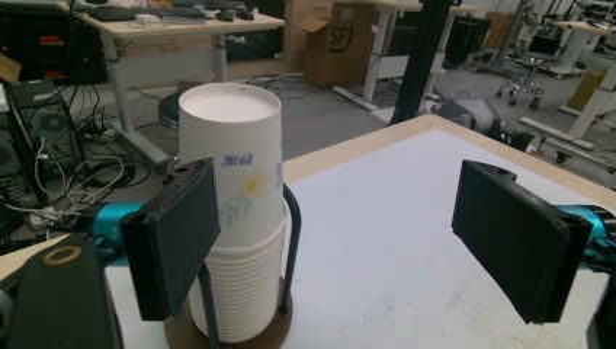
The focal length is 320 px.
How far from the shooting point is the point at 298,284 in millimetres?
312

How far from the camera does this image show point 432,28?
4.160 ft

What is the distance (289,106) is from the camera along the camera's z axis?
90.48 inches

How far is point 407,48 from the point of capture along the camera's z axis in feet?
7.639

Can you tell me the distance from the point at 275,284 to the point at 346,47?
2595 millimetres

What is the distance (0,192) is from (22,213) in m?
0.093

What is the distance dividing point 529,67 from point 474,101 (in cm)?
284.4

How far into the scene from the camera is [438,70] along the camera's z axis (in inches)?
103.93

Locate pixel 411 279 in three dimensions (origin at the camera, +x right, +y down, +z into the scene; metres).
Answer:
(0.109, 0.111, 0.330)

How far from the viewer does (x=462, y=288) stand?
327 mm

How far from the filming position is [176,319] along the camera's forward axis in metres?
0.257

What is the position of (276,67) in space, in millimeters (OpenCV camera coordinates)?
(-284, -961, 2840)

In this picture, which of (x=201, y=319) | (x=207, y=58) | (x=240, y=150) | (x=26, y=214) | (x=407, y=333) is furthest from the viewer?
(x=207, y=58)

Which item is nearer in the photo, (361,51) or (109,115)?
(109,115)

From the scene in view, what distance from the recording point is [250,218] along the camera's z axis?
17.9 centimetres

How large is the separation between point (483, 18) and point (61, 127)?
5.039 meters

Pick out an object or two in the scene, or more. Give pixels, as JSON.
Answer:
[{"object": "wire cup holder", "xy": [291, 240]}]

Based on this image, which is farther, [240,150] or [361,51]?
[361,51]
